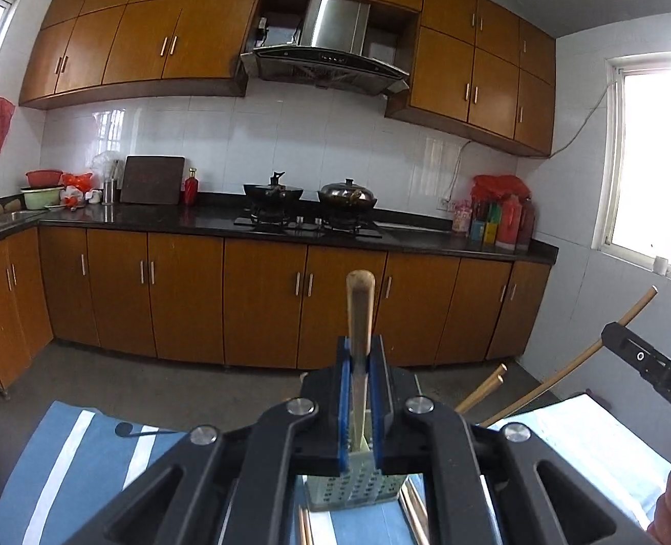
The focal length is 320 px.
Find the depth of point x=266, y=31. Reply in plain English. It's about 1.49m away.
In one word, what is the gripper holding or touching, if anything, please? Stick
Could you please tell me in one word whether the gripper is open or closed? Closed
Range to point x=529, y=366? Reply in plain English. 1.79m from the camera.
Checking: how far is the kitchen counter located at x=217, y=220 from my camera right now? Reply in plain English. The depth is 1.43m.
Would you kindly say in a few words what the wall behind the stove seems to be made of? Glossy white tiles
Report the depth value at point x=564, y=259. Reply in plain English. Close to 1.59m.
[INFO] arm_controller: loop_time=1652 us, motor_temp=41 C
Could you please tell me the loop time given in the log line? The loop time is 1652 us.
